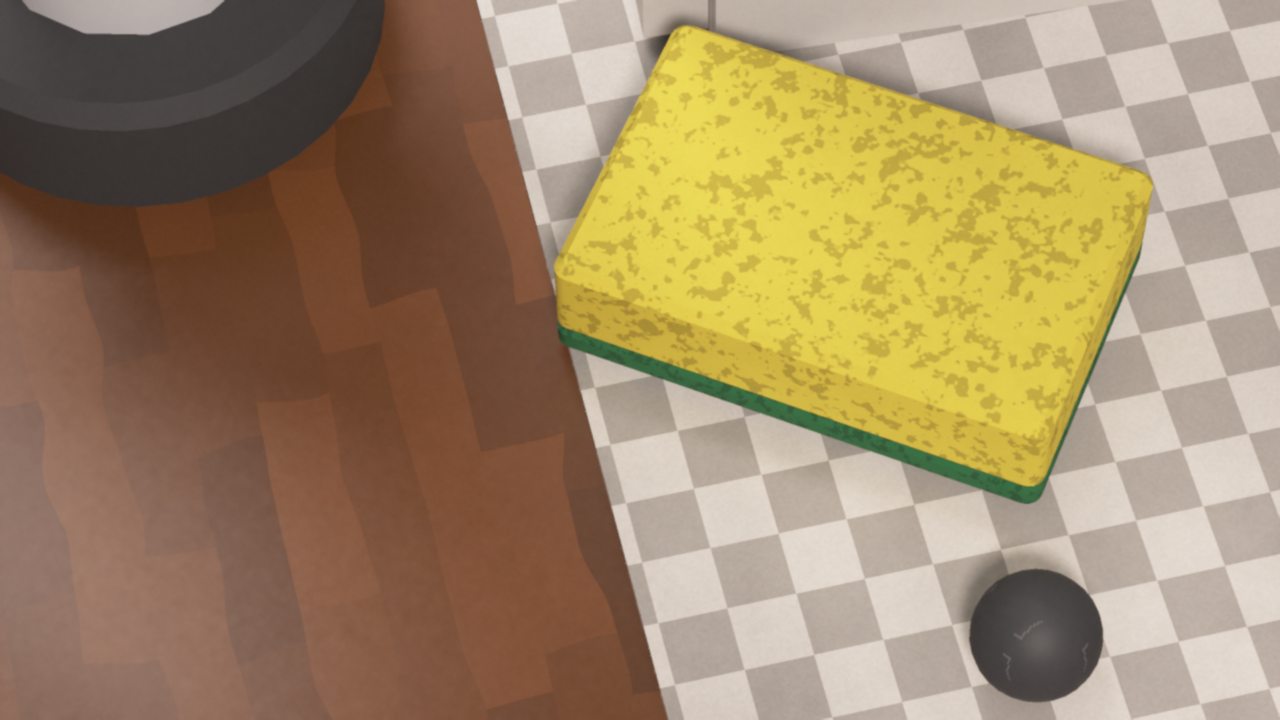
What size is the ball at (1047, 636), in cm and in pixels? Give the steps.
True span ≈ 2.5 cm
Endpoints: (969, 636), (1103, 636)
Apparent span = 1103 − 969 = 134 px
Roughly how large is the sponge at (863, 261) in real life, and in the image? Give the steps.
True span ≈ 10.6 cm
Endpoints: (601, 171), (1103, 344)
Apparent span = √((1103 − 601)² + (344 − 171)²) = 531 px
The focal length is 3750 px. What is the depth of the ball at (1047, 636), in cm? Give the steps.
Depth = focal length × true span ÷ apparent span = 3750 × 2.5 ÷ 134 = 70.0 cm
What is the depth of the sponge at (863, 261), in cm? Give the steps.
Depth = focal length × true span ÷ apparent span = 3750 × 10.6 ÷ 531 = 74.9 cm
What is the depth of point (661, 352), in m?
0.75
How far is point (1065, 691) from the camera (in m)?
0.70
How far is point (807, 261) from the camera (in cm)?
73.8
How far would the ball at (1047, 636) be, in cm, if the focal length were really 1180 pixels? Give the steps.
Depth = focal length × true span ÷ apparent span = 1180 × 2.5 ÷ 134 = 22.0 cm
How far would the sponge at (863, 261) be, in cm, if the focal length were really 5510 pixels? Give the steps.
Depth = focal length × true span ÷ apparent span = 5510 × 10.6 ÷ 531 = 110.0 cm
